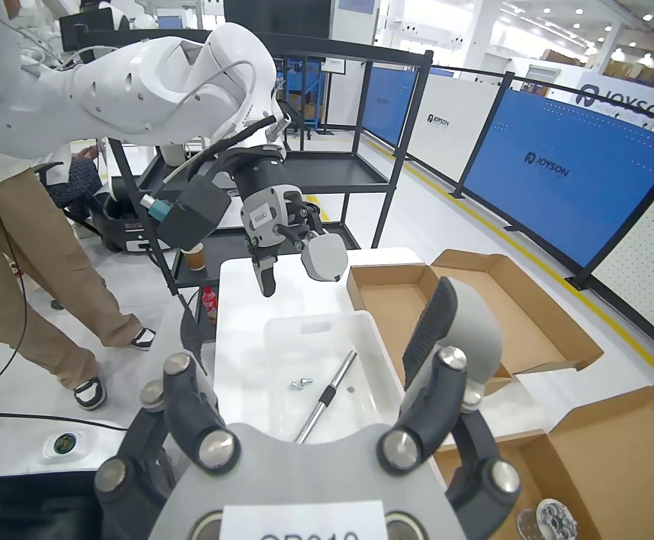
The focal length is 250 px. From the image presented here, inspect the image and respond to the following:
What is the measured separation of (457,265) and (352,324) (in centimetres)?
34.5

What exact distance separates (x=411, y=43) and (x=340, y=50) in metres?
4.262

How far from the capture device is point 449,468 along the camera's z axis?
0.352 m

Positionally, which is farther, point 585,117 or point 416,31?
point 416,31

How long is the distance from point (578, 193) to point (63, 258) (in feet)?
8.322

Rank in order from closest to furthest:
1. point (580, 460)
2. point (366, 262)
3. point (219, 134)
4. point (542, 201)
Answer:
point (219, 134) → point (580, 460) → point (366, 262) → point (542, 201)

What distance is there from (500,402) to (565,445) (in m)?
0.118

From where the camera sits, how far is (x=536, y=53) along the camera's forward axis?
3.285 meters

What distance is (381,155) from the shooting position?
9.807 feet

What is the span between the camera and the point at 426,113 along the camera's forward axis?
8.237 ft

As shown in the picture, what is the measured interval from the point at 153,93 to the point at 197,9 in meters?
3.833

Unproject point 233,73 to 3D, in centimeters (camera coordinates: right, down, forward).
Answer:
(-8.9, -18.6, 22.9)

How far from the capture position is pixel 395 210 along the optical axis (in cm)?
202.6

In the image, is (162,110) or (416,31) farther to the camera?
(416,31)

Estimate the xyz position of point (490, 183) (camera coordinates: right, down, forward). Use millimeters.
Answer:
(1371, -688, 2021)

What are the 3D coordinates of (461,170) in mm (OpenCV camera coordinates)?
(1242, -878, 2227)

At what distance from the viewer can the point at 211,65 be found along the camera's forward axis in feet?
0.745

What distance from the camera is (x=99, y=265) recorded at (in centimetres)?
124.6

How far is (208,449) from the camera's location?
0.181ft

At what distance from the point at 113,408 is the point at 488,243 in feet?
7.297

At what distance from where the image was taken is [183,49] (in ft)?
0.840

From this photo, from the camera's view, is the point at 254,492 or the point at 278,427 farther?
the point at 278,427

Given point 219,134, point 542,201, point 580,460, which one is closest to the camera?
point 219,134
